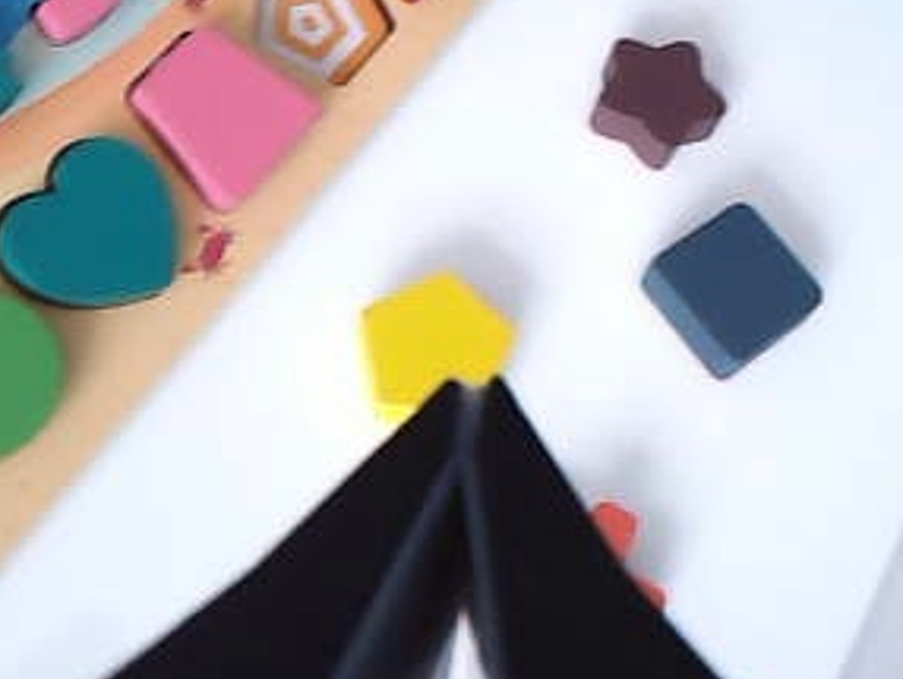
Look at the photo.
the maroon star seen at (655, 105) breadth	3.2 cm
Euclidean the maroon star seen at (655, 105)–the yellow pentagon seen at (437, 333)	8.2 cm
the yellow pentagon seen at (437, 333) camera range	31.7 cm
